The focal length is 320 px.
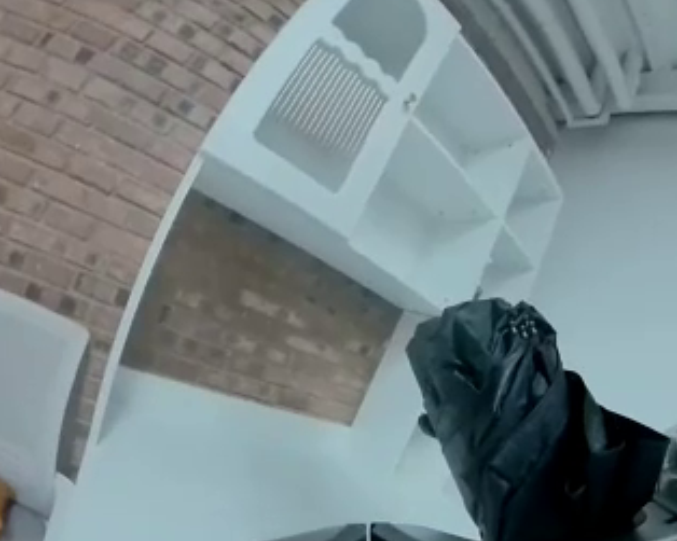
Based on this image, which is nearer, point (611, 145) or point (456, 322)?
point (456, 322)

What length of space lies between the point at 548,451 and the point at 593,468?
0.077 ft

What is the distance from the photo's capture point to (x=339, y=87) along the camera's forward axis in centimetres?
62.2

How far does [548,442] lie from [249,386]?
851mm

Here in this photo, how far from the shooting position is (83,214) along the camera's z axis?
0.661m

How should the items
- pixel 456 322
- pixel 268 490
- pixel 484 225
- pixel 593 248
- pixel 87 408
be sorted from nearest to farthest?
pixel 456 322, pixel 268 490, pixel 87 408, pixel 484 225, pixel 593 248

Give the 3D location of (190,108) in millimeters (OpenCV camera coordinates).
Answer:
(-351, -404, 773)

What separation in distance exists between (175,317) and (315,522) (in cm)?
57.3

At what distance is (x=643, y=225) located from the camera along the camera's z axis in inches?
40.67

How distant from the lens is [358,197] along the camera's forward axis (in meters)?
0.634

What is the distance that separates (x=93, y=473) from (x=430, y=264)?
949 millimetres

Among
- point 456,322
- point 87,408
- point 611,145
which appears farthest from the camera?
point 611,145

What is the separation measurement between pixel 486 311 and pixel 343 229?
18.96 inches

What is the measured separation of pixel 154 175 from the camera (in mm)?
740

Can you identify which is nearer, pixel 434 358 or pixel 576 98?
pixel 434 358

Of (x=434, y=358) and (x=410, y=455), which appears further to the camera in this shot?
(x=410, y=455)

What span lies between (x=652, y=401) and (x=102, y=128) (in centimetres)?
166.8

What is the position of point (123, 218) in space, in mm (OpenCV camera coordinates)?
(-485, -140, 709)

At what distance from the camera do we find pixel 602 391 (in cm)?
84.4

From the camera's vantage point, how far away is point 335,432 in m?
0.887

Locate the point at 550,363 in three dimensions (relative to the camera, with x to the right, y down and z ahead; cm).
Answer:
(10.6, 4.1, 13.9)

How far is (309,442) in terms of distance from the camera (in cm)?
80.4

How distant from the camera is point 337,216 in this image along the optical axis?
2.015ft
